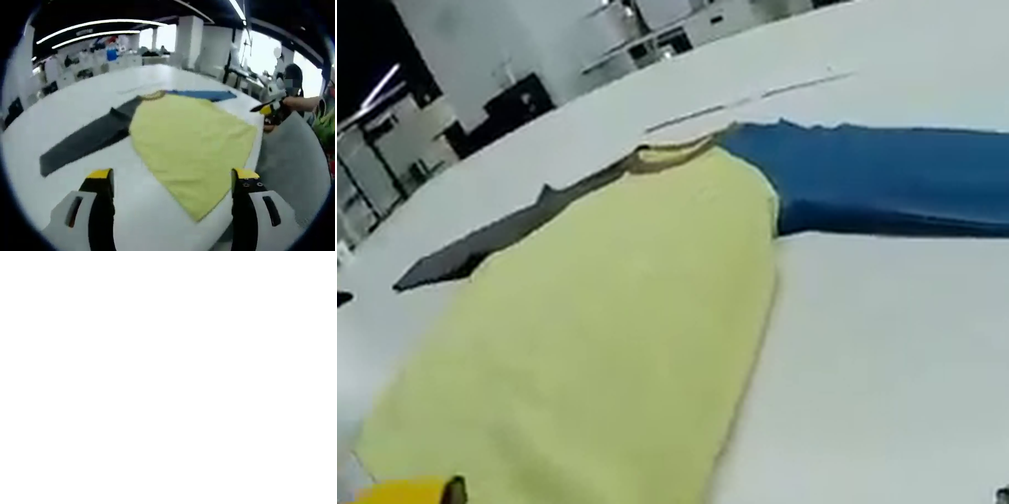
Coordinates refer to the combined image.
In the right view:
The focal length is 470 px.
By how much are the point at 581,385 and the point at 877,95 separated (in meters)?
0.359

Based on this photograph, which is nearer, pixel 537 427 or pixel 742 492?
pixel 742 492

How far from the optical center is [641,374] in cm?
23.1

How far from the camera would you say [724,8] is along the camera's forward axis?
2155mm

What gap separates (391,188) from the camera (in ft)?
16.948

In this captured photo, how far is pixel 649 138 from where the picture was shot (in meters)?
0.596

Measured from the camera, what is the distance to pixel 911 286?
0.642 ft

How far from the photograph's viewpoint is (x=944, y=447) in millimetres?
128

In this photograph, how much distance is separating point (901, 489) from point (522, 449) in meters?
0.188

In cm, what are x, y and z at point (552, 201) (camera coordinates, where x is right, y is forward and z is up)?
(-14.6, 55.0, 6.0)

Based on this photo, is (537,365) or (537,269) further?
(537,269)

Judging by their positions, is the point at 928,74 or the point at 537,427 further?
the point at 928,74

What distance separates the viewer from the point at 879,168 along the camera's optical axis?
284 millimetres

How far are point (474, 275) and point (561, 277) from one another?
0.564ft

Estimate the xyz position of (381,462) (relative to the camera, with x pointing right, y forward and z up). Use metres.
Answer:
(-0.227, 0.279, -0.156)

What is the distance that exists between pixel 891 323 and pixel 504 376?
0.241 m

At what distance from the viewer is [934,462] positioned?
126 millimetres

